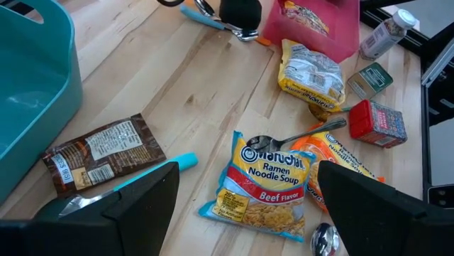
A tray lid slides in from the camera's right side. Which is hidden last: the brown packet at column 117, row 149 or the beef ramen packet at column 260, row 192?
The brown packet

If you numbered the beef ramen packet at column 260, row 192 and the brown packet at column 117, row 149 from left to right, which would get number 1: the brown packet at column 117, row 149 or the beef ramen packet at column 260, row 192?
The brown packet

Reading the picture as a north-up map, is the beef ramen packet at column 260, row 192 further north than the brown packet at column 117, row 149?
No

